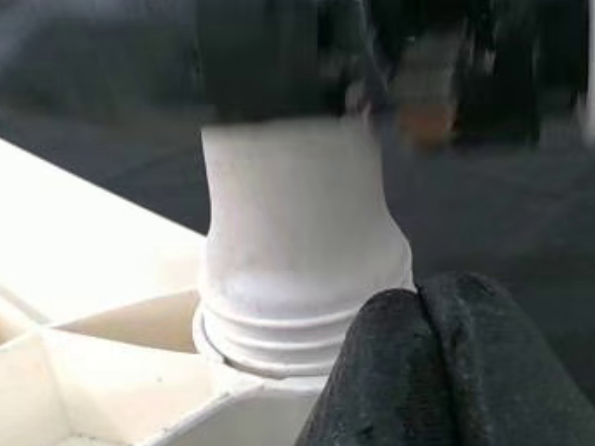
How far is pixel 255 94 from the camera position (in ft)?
0.380

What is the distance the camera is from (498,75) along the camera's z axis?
0.111 metres

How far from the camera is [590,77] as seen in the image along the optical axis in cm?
10.8

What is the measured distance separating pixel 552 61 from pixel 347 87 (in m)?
0.033

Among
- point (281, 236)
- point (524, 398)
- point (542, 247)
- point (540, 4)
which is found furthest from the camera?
point (542, 247)

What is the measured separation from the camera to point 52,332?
0.654 feet

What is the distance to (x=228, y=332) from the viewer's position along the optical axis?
17.3 centimetres

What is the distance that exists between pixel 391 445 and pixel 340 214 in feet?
0.316

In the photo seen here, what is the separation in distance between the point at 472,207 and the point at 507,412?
0.297 metres

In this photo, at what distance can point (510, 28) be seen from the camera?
0.351 feet

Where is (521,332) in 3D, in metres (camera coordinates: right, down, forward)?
(0.024, 0.012, 0.075)

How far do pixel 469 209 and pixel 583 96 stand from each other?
0.243 metres

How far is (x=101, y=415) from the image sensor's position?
20.0 cm

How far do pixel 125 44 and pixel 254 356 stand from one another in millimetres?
82

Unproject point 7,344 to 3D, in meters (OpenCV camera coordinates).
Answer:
(-0.076, 0.032, 0.195)

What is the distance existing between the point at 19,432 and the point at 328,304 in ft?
0.314

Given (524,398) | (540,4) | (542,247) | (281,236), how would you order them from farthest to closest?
1. (542,247)
2. (281,236)
3. (540,4)
4. (524,398)

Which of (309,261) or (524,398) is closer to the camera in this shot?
(524,398)

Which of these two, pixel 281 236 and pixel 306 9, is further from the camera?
pixel 281 236

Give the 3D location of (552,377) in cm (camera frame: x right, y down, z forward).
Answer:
(2.5, 1.5, 6.7)

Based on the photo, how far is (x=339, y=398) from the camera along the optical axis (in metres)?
0.070

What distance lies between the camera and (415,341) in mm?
76

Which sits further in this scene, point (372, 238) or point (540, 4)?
point (372, 238)
